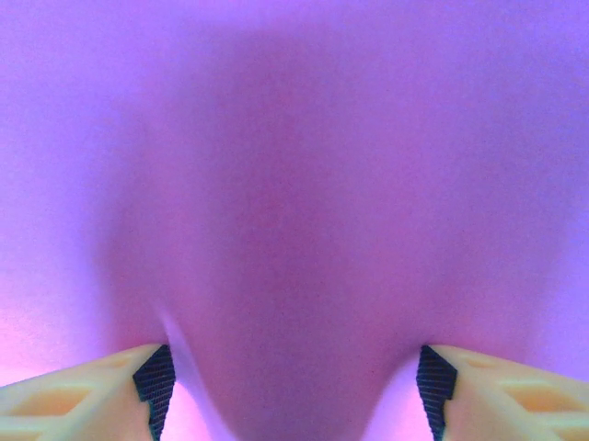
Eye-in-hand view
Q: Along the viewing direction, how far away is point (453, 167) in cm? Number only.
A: 7.3
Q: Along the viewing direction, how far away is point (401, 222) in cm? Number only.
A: 7.8
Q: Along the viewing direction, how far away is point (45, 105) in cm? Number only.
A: 7.1
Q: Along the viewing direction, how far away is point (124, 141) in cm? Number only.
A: 7.3
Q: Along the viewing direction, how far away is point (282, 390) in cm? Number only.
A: 9.6
